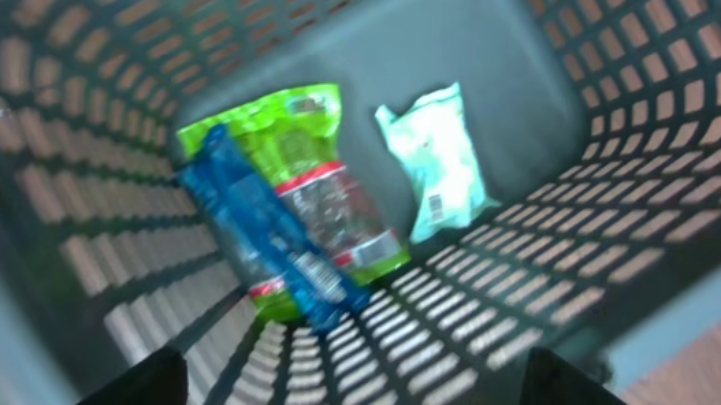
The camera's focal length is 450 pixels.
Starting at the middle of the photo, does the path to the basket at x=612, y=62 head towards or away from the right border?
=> Towards.
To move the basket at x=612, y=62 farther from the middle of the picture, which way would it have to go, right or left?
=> Right.
